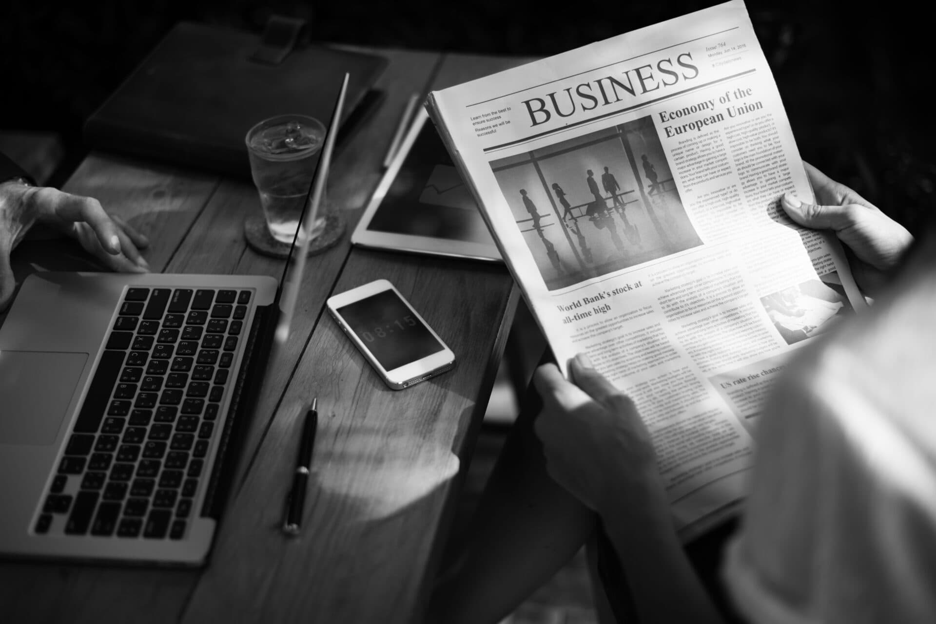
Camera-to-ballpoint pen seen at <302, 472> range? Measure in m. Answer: 0.832
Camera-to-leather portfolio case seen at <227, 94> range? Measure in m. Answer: 1.149
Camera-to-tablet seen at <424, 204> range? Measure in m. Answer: 1.054
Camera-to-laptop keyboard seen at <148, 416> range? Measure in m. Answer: 0.858
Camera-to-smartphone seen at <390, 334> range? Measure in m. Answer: 0.939
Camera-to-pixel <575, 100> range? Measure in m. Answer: 0.937
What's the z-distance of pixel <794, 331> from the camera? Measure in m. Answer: 0.911
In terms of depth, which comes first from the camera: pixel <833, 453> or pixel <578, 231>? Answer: pixel <833, 453>
